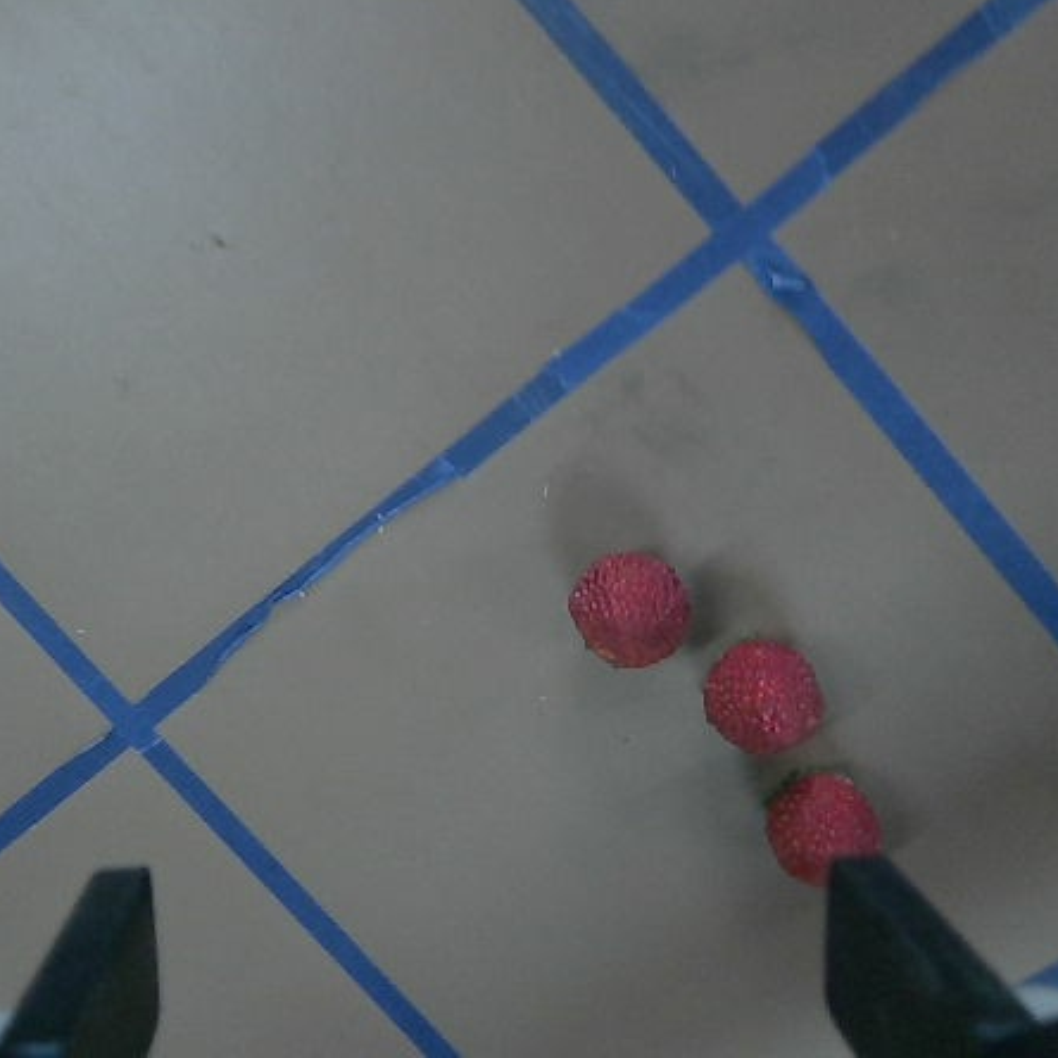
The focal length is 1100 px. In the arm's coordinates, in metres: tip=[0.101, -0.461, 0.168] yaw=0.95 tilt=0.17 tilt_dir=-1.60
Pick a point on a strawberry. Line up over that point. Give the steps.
Strawberry: pixel (631, 612)
Spot straight below the gripper: (526, 573)
Offset right in the image ≈ 0.029 m
Offset up in the image ≈ -0.001 m
Image right, in the arm's axes = (cos(yaw), sin(yaw)) = (cos(0.95), sin(0.95)) = (0.582, 0.813)
Image up, in the arm's axes = (-sin(yaw), cos(yaw)) = (-0.813, 0.582)
Move = offset right × image right + offset up × image up = 0.029 × (0.582, 0.813) + (-0.001) × (-0.813, 0.582) = (0.018, 0.023) m
Target = tip + move = (0.101, -0.461) + (0.018, 0.023) = (0.119, -0.438) m
Distance to move = √(0.018² + 0.023²) = 0.029 m
Lined up already (within 0.02 m)? 0.029 ≥ 0.02, so no
